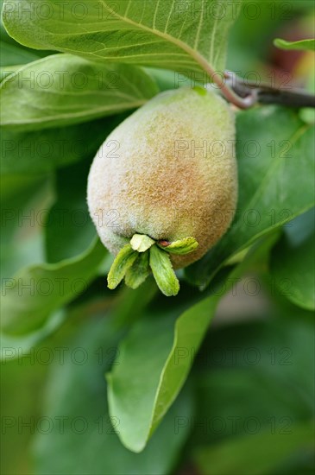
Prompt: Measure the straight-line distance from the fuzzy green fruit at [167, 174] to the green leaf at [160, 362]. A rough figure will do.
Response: 9 cm

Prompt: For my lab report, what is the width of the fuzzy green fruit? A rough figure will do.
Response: 4 cm

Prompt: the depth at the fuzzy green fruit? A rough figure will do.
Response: 25 cm

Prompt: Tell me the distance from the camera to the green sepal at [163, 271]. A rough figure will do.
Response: 25 cm

